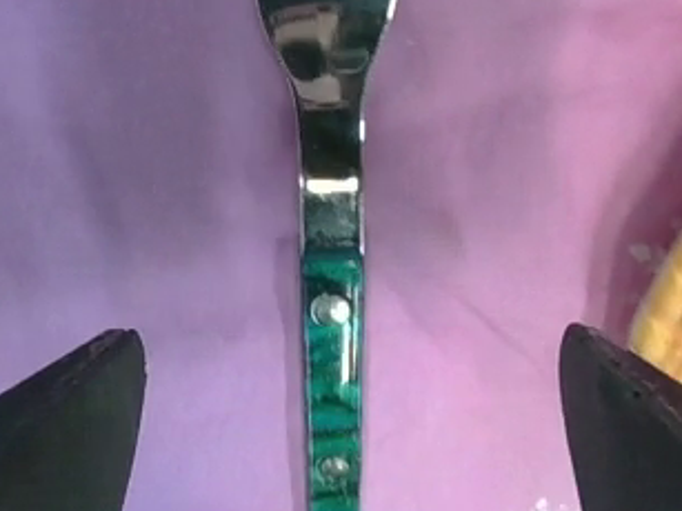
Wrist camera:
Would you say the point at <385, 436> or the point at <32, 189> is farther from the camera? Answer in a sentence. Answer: The point at <385, 436> is farther.
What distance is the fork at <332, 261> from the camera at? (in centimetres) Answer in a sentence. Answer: I'd estimate 16.6 cm.
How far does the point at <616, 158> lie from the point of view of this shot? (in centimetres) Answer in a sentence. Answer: Its depth is about 17.0 cm.
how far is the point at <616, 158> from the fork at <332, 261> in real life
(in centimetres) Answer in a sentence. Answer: I'd say 5.9 cm.
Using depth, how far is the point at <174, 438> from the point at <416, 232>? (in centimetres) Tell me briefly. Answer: About 6.9 cm, straight-line.
